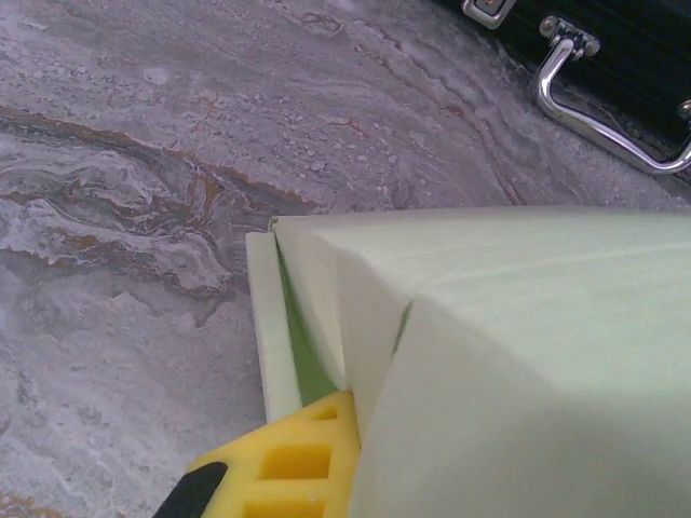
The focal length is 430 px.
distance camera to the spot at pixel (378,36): 0.24 m
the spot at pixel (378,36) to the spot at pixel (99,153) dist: 0.16 m
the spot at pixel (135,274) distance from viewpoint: 0.15 m
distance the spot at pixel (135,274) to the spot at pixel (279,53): 0.13 m
